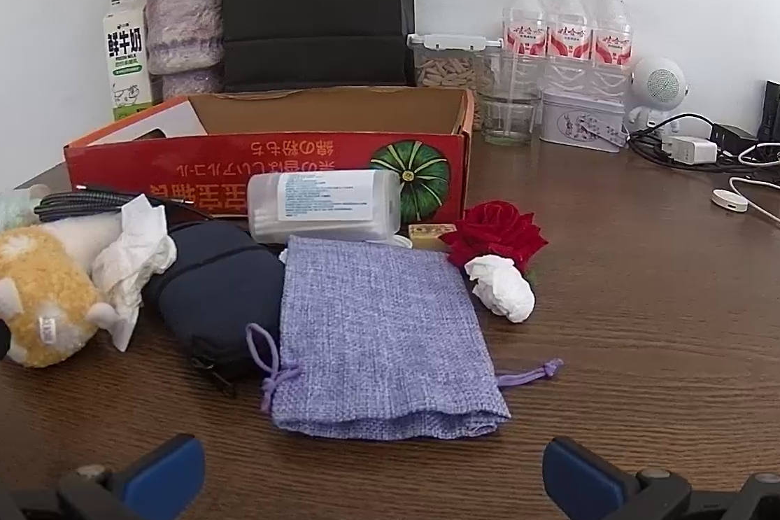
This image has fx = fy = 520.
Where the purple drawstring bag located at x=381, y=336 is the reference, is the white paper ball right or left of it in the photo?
right

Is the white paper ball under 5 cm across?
yep

